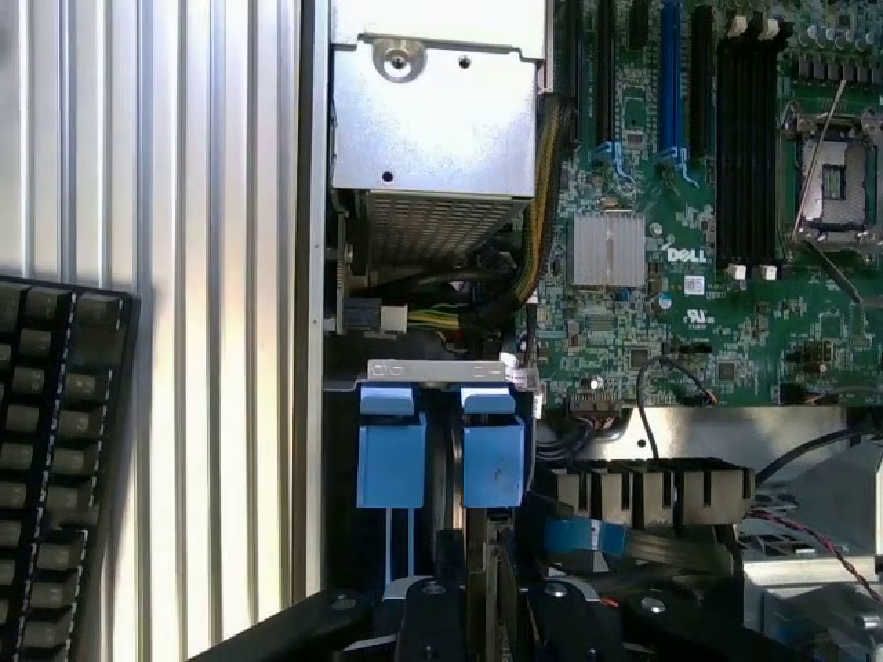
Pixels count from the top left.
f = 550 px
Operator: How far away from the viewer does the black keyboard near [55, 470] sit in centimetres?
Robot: 26.8
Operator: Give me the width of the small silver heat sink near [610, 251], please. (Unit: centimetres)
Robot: 4.3
